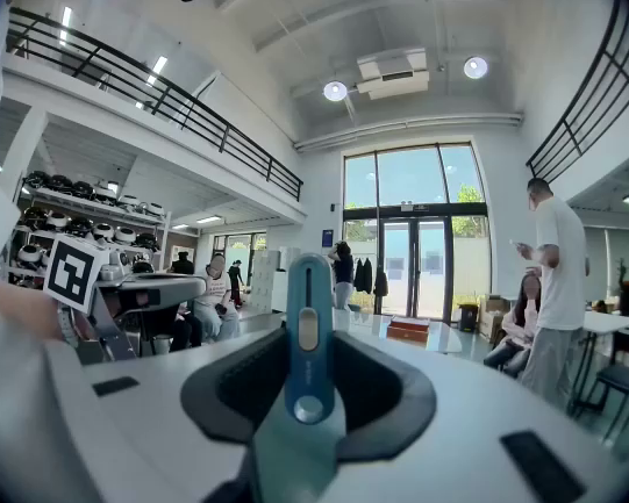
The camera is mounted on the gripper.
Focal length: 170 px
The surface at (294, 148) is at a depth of 462 cm.
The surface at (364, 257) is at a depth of 404 cm.
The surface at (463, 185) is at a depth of 317 cm.
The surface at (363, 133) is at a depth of 384 cm.
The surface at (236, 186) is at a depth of 290 cm.
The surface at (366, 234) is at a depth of 416 cm.
